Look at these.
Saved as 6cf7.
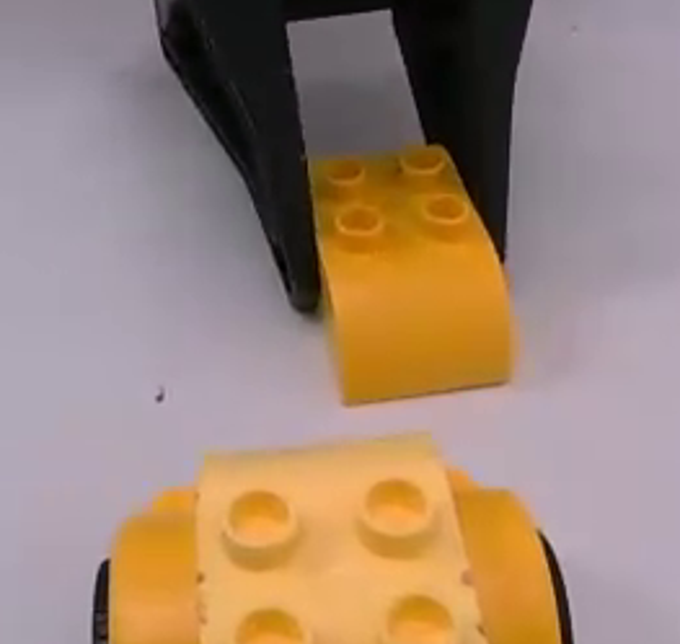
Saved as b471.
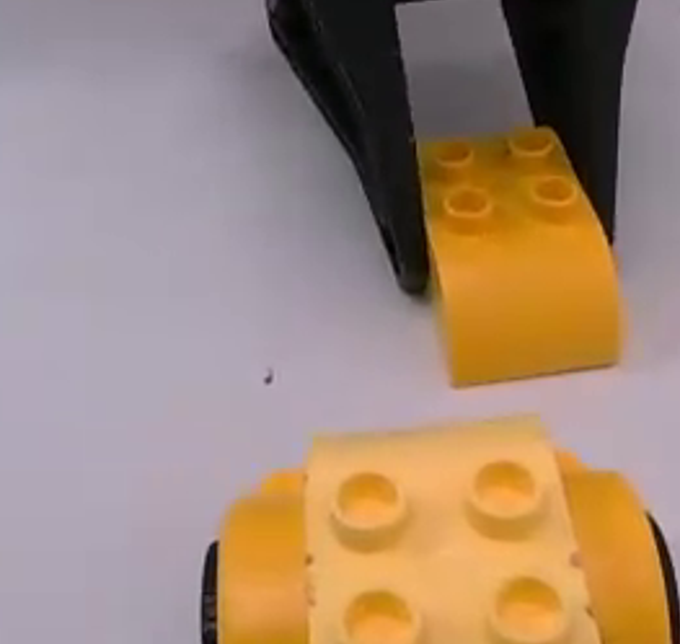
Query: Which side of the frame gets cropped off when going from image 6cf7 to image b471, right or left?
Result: right
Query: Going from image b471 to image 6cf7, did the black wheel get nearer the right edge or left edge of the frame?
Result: left edge
